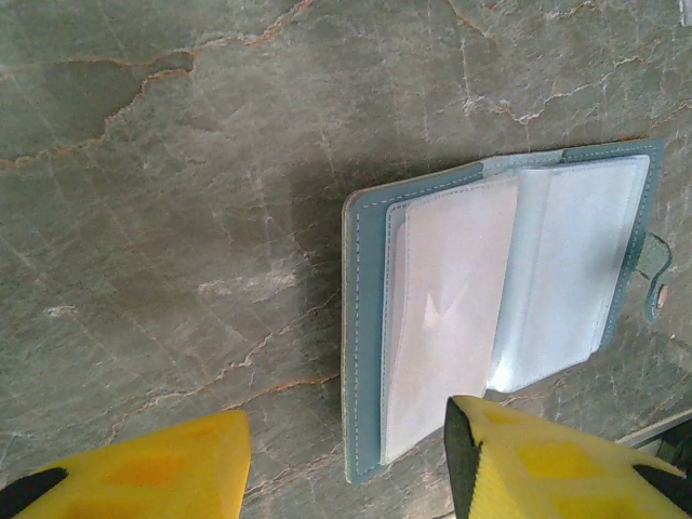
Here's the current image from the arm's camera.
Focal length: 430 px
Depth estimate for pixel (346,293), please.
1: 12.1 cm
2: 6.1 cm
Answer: 1
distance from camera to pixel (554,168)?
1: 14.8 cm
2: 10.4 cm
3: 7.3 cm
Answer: 1
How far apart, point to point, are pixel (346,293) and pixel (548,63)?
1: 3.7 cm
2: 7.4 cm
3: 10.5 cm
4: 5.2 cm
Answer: 3
